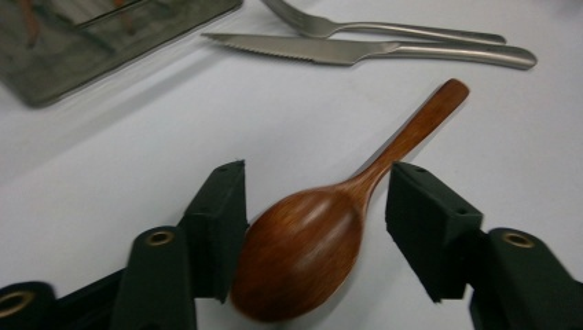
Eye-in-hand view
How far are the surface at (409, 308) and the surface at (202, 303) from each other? 0.084 m
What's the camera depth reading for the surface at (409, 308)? 0.123 m
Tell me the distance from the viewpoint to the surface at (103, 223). 0.127 m
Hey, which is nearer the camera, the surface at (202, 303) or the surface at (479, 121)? the surface at (202, 303)
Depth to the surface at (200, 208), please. 0.070 m
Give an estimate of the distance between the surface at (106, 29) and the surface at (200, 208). 0.134 m
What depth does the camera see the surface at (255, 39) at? 0.187 m
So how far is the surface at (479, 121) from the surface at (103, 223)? 0.209 m
